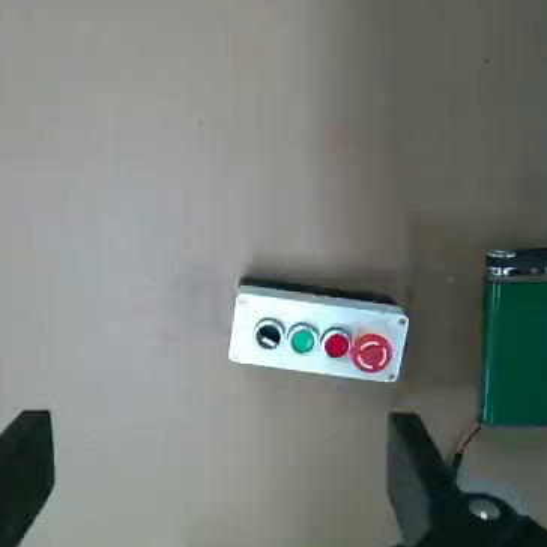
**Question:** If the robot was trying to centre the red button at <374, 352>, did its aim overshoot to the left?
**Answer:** Yes

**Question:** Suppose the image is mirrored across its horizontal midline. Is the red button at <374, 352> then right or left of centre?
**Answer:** Right

